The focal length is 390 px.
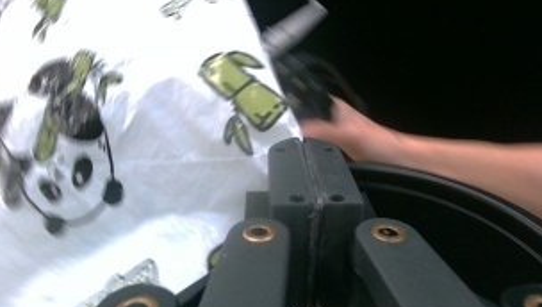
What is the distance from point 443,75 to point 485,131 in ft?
0.72

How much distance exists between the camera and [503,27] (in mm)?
1028

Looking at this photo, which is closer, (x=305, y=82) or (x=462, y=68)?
(x=305, y=82)

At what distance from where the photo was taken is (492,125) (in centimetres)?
115.4

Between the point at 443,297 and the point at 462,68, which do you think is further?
the point at 462,68

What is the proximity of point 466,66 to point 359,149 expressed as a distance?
0.94 meters

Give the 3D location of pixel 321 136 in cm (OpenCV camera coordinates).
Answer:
(4.2, -1.4, 32.6)

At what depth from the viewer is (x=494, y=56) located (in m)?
1.07

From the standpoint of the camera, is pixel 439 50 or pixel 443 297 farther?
pixel 439 50

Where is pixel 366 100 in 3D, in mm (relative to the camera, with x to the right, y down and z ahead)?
(303, -168, 1236)

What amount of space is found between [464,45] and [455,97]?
0.498ft

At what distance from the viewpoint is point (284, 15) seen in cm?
118.4

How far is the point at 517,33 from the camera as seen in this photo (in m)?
1.02

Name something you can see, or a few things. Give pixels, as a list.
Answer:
- bag (91, 138)

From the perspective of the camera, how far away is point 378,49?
45.20 inches

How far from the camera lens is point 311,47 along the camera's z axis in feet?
3.98

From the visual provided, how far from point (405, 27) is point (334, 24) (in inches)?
8.01

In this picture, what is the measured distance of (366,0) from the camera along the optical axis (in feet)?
3.60
